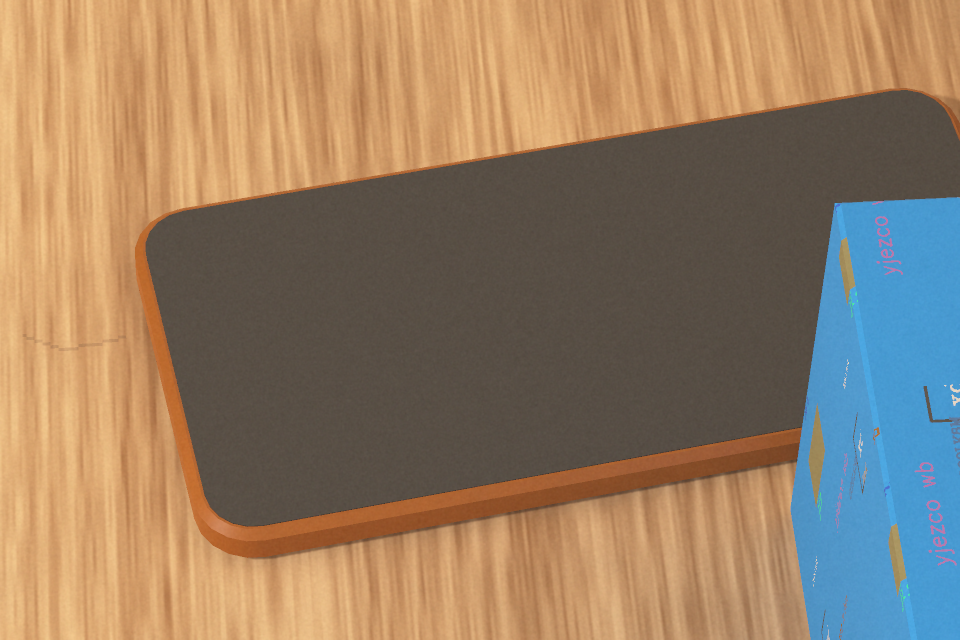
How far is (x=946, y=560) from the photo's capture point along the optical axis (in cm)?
60.3

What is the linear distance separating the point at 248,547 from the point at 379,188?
3.18 inches

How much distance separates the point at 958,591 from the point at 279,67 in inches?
8.79

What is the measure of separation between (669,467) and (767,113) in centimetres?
8.3

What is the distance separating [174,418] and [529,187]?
0.269 feet

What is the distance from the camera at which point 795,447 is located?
2.346ft

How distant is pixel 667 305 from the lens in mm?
730

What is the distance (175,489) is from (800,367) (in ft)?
0.370

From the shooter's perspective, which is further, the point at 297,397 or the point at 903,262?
the point at 297,397

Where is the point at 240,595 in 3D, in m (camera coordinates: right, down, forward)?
(-0.041, 0.047, 0.699)

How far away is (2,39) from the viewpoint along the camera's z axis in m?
0.776

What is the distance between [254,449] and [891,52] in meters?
0.157

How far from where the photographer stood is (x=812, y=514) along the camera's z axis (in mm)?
686

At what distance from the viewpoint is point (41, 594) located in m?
0.699

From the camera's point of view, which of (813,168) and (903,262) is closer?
(903,262)

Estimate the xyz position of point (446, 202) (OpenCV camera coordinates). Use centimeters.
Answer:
(-0.6, -2.2, 74.4)

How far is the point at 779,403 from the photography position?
0.717 m

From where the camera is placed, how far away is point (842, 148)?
75.4 cm

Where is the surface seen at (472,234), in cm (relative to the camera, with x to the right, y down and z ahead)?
(-0.1, -1.6, 73.9)

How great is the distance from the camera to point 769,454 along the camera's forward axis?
0.715 m
